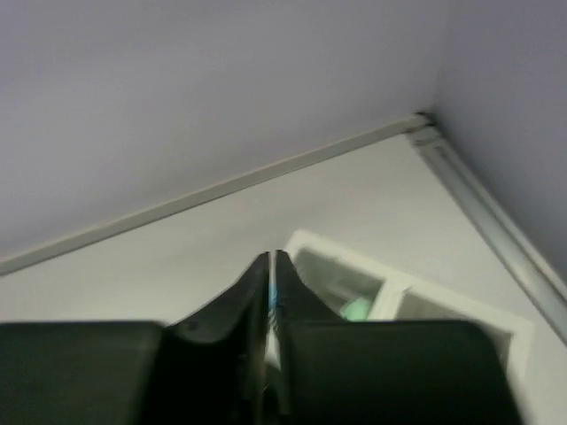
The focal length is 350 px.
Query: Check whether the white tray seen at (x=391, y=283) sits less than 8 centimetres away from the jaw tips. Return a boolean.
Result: false
